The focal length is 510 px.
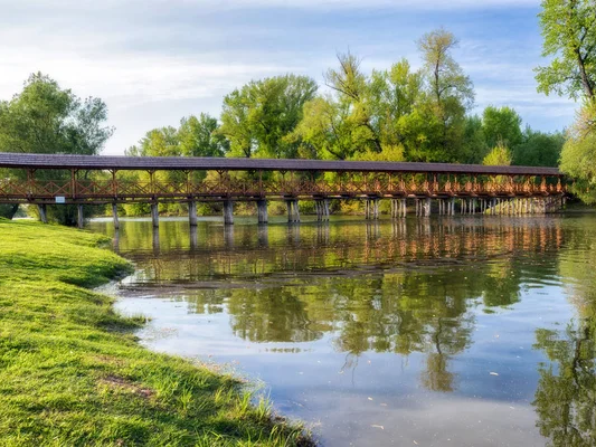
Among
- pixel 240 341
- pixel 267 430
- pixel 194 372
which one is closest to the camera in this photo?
pixel 267 430

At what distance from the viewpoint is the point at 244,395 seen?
5565 millimetres

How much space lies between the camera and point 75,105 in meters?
46.2

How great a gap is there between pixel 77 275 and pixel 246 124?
57.2 metres

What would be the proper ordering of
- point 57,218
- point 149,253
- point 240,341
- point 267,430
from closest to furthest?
1. point 267,430
2. point 240,341
3. point 149,253
4. point 57,218

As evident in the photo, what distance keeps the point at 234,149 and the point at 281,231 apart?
3948 cm

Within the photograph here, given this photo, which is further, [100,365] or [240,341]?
[240,341]

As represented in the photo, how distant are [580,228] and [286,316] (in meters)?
26.7

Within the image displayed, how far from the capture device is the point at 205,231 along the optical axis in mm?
36273

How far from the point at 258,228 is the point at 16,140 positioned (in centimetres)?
2089

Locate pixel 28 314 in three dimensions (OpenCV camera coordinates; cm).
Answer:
(-380, 129, 719)

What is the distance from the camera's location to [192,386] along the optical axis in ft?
18.1

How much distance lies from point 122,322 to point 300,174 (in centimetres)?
5700

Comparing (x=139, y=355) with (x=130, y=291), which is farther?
(x=130, y=291)

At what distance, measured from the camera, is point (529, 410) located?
5.38 m

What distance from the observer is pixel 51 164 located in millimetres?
33493

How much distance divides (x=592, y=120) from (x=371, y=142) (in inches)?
1019

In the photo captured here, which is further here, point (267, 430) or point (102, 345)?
point (102, 345)

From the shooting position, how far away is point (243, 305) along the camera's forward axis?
10629 mm

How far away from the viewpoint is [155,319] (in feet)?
31.3

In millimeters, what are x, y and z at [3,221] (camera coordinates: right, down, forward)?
(-14529, -84, 25159)

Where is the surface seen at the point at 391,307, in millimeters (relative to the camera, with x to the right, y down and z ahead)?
(1870, 1679, 10103)

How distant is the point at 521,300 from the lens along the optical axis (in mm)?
10726
